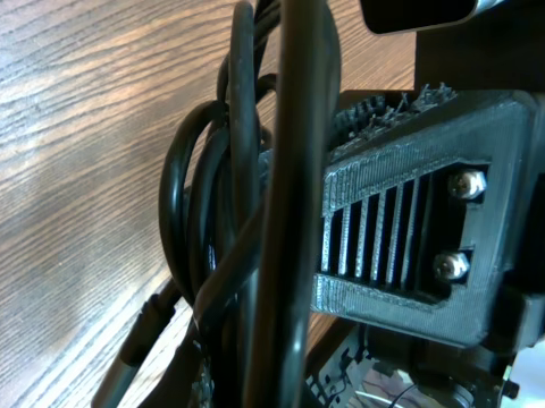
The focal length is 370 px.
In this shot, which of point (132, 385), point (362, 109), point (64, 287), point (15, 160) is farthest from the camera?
point (132, 385)

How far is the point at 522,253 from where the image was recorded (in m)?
0.10

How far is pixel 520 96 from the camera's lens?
8.3cm

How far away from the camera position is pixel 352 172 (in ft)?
0.27

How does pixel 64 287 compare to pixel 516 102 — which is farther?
pixel 64 287

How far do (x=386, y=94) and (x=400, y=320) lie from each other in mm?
67

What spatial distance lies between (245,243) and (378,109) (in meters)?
0.06

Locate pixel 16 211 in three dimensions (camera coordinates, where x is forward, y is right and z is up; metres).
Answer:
(0.224, -0.166, -0.005)

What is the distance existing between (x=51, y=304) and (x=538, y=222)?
270 millimetres

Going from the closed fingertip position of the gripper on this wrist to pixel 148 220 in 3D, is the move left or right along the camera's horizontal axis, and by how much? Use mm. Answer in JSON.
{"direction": "left", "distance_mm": 89}

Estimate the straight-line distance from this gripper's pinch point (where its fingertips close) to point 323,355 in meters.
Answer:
0.34

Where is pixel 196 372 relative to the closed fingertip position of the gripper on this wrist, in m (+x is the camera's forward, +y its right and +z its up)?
(-0.032, -0.004, 0.004)

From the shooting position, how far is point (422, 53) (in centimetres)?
14.0

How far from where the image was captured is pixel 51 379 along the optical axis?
245mm

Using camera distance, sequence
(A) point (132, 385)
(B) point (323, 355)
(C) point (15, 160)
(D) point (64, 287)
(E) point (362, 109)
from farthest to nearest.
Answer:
1. (B) point (323, 355)
2. (A) point (132, 385)
3. (D) point (64, 287)
4. (C) point (15, 160)
5. (E) point (362, 109)

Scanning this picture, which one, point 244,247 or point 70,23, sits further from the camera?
point 70,23

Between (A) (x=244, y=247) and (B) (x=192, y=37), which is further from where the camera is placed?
(B) (x=192, y=37)

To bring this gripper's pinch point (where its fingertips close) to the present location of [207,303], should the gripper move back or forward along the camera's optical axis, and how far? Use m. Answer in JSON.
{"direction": "back", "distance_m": 0.017}

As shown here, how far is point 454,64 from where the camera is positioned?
13.3 centimetres

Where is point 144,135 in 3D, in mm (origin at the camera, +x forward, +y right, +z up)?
(278, -99, 53)

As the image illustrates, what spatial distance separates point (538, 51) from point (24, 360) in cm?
31.2

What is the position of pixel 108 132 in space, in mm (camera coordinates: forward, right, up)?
(260, -120, 53)

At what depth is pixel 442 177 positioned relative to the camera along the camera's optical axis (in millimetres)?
90

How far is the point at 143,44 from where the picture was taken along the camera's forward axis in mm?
272

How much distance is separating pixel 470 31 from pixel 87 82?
9.09 inches

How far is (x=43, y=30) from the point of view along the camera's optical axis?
0.23m

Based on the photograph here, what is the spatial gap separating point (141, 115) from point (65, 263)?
12.2 centimetres
